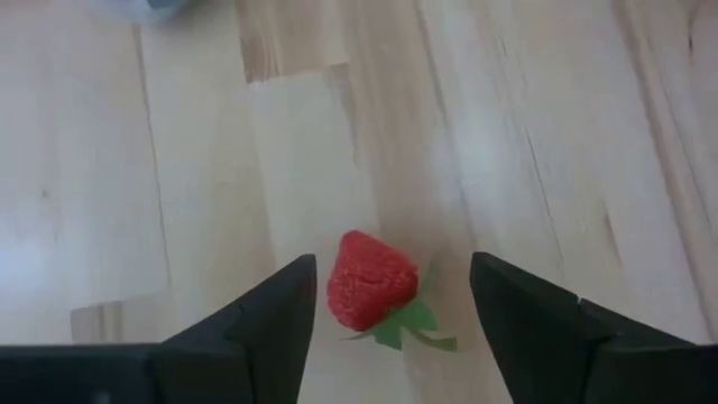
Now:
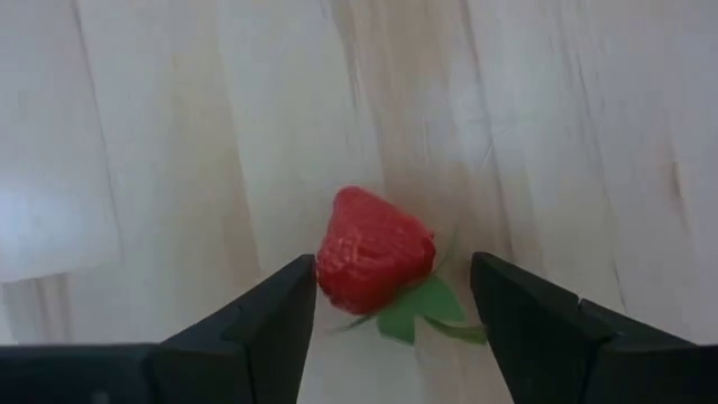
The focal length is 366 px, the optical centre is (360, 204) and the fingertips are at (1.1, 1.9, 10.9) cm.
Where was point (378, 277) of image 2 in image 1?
[374, 299]
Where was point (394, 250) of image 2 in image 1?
[386, 278]
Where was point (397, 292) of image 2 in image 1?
[388, 310]
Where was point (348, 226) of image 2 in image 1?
[351, 260]
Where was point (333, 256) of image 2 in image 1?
[340, 283]
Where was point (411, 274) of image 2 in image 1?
[399, 296]
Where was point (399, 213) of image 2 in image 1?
[391, 250]
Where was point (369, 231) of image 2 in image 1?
[367, 264]
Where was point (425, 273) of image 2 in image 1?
[410, 296]
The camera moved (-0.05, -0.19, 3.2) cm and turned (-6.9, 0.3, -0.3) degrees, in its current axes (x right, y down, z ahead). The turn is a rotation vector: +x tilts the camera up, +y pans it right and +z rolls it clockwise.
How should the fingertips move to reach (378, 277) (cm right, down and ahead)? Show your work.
Match in image 1: (374, 299)
Lens distortion: small
With the camera's turn undone = (374, 299) rotated by (6.9, -0.3, 0.3) degrees = (371, 253)
Disparity in y = 253 - 277 = -24 px
Pixels from centre = 253 - 204 = 49 px
Depth = (focal length × move down - pixels from centre × move ahead) / disparity = (366 × (-0.19) - 49 × 3.2) / (-24) = (-69.54 - 156.8) / (-24) = -226.34 / (-24) = 9.4 cm
Right of the camera = (x - centre x) × depth / focal length = (378 - 360) × 9.4 / 366 = 0.5 cm
Down from the camera = (y - centre y) × depth / focal length = (277 - 204) × 9.4 / 366 = 1.9 cm
From the fingertips = (right, down, depth) - fingertips = (0.5, 1.9, 9.4) - (1.1, 1.9, 10.9) = (-0.6, 0.0, -1.5) cm
Between the fingers? yes
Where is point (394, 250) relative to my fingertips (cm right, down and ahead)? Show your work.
Match in image 1: (386, 278)
Lens distortion: small
With the camera's turn undone = (386, 278) rotated by (6.9, -0.3, 0.3) degrees = (383, 233)
Disparity in y = 233 - 250 = -17 px
Pixels from centre = 233 - 204 = 29 px
Depth = (focal length × move down - pixels from centre × move ahead) / disparity = (366 × (-0.19) - 29 × 3.2) / (-17) = (-69.54 - 92.8) / (-17) = -162.34 / (-17) = 9.5 cm
Right of the camera = (x - centre x) × depth / focal length = (394 - 360) × 9.5 / 366 = 0.9 cm
Down from the camera = (y - centre y) × depth / focal length = (250 - 204) × 9.5 / 366 = 1.2 cm
From the fingertips = (right, down, depth) - fingertips = (0.9, 1.2, 9.5) - (1.1, 1.9, 10.9) = (-0.2, -0.7, -1.4) cm
Between the fingers? maybe
